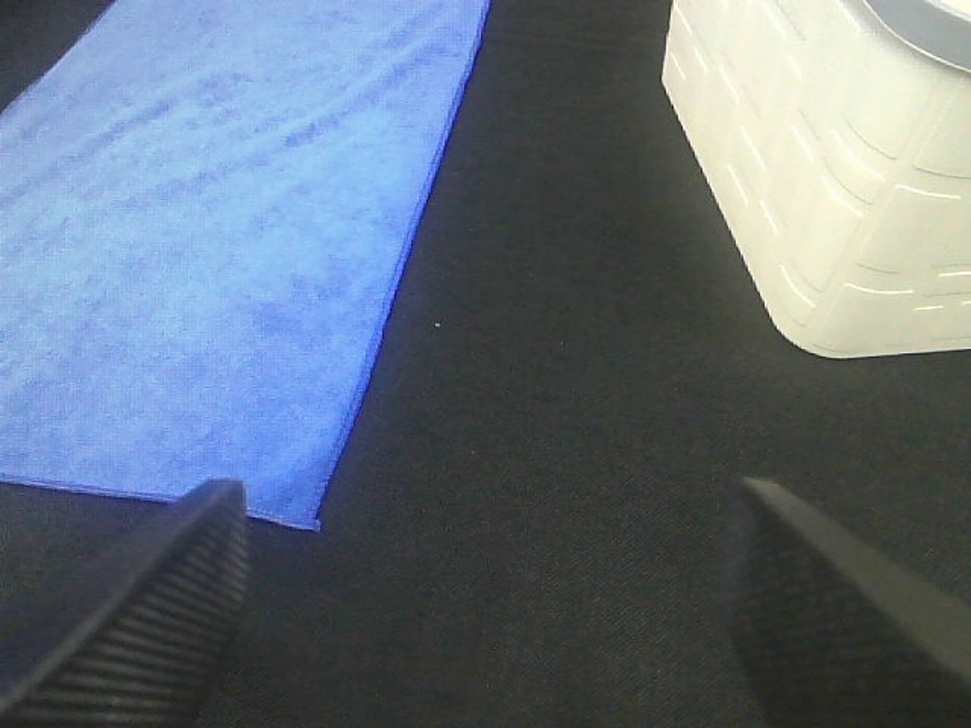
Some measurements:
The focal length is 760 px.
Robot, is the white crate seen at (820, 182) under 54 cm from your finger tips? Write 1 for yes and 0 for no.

1

